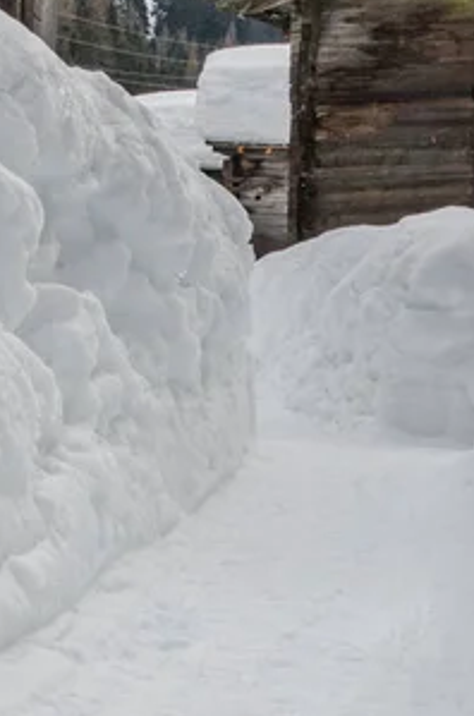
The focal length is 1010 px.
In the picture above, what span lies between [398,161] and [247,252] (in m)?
5.48

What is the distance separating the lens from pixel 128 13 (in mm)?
61768

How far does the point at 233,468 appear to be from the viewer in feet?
18.7

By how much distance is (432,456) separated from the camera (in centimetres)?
699

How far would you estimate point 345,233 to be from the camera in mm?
10355

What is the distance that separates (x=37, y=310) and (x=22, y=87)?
98cm

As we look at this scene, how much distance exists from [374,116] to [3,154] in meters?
7.91

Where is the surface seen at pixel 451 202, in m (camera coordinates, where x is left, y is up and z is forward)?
(-2.40, 1.75, 11.15)

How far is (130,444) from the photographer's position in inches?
175

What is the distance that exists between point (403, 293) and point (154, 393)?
4319 mm

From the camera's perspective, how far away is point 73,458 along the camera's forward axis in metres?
3.89

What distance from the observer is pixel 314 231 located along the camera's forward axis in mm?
11917

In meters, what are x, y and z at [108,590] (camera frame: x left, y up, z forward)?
(0.46, -0.84, 3.71)

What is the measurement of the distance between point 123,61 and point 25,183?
54.0 m

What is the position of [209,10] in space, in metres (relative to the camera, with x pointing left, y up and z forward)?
(1.94, 24.87, 72.18)

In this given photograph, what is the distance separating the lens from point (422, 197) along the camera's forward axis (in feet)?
37.1

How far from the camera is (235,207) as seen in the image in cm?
643

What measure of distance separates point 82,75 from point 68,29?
159ft
